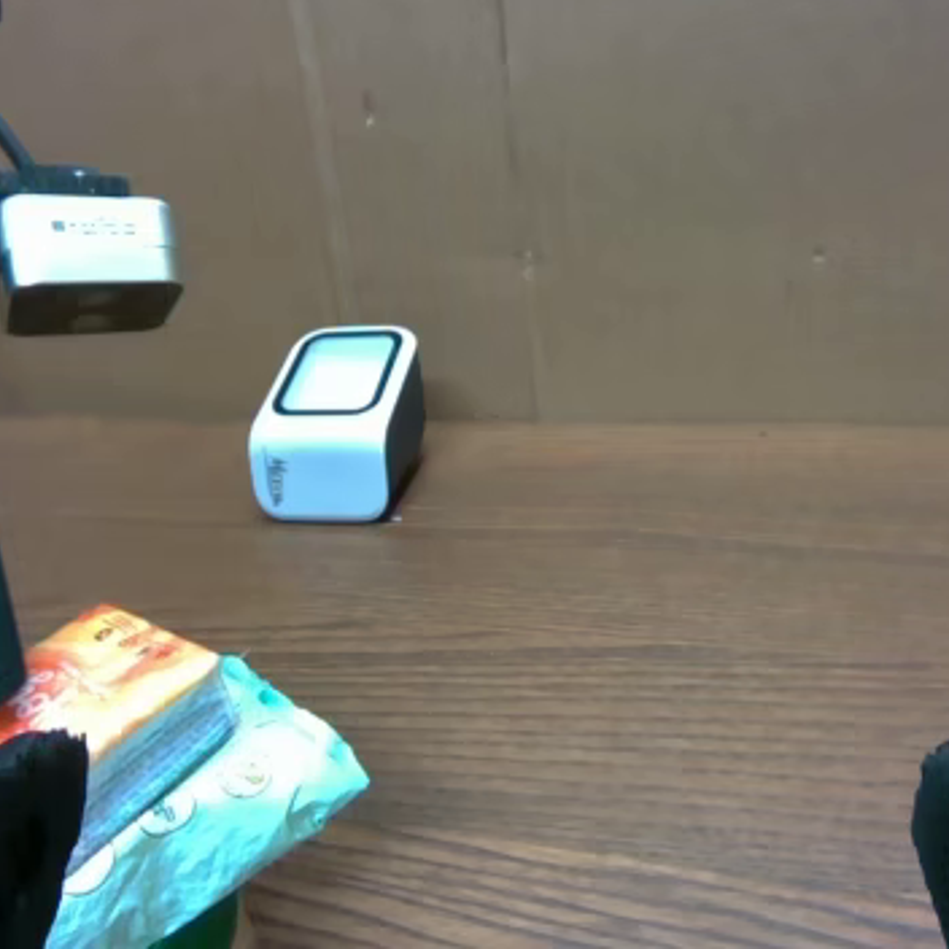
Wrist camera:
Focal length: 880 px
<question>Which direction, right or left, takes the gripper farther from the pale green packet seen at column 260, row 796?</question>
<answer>right</answer>
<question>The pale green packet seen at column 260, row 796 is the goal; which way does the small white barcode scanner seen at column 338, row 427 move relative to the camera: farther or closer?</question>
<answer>closer</answer>
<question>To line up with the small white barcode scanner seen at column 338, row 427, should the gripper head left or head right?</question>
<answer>left</answer>
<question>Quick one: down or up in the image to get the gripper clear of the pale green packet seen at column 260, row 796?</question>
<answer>up</answer>
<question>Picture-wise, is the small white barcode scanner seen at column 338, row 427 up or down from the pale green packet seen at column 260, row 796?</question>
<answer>up</answer>
